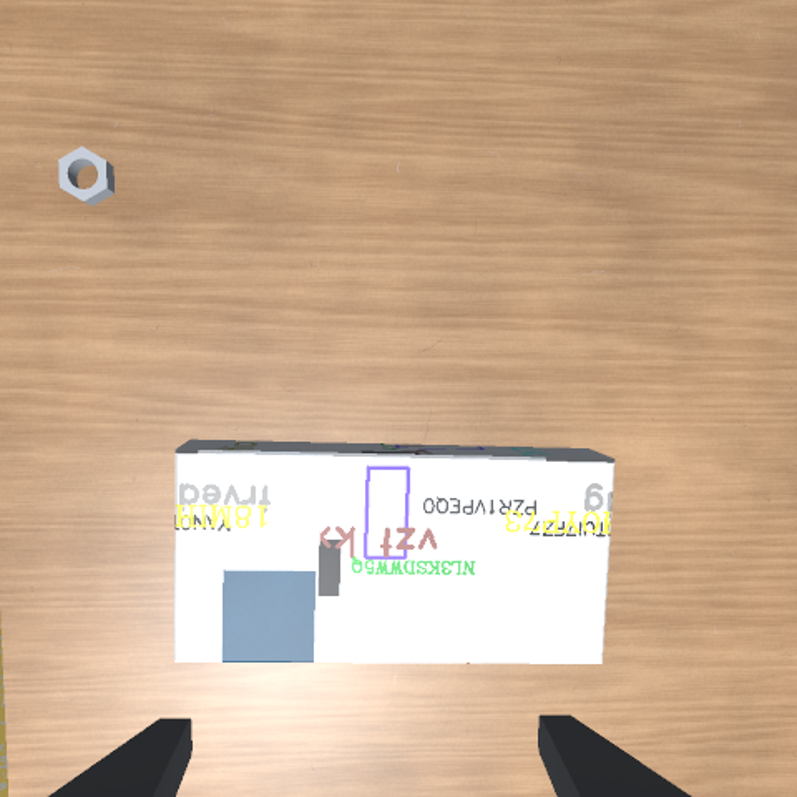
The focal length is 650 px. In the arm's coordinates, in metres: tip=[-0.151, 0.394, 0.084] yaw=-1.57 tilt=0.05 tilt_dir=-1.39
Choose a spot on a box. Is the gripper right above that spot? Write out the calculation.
Box: at (391, 553)
Spot straight below the gripper: (351, 591)
Error right in the image ≈ 0.011 m
Error up in the image ≈ 0.010 m
Image right, in the arm's axes = (cos(yaw), sin(yaw)) = (cos(-1.57), sin(-1.57)) = (0.001, -1.000)
Image up, in the arm's axes = (-sin(yaw), cos(yaw)) = (1.000, 0.001)
Move = error right × image right + error up × image up = 0.011 × (0.001, -1.000) + 0.010 × (1.000, 0.001) = (0.010, -0.011) m
New position = tip + move = (-0.151, 0.394) + (0.010, -0.011) = (-0.141, 0.383) m
Length of the move = √(0.010² + (-0.011)²) = 0.015 m
Lined up (within 0.02 m)? 0.015 < 0.02, so yes
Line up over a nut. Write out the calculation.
Nut: at (72, 171)
Spot straight below the gripper: (351, 591)
Error right in the image ≈ -0.075 m
Error up in the image ≈ 0.116 m
Image right, in the arm's axes = (cos(yaw), sin(yaw)) = (cos(-1.57), sin(-1.57)) = (0.001, -1.000)
Image up, in the arm's axes = (-sin(yaw), cos(yaw)) = (1.000, 0.001)
Move = error right × image right + error up × image up = -0.075 × (0.001, -1.000) + 0.116 × (1.000, 0.001) = (0.116, 0.075) m
New position = tip + move = (-0.151, 0.394) + (0.116, 0.075) = (-0.035, 0.469) m
Length of the move = √(0.116² + 0.075²) = 0.138 m
Lined up to begin with (within 0.02 m)? 0.138 ≥ 0.02, so no
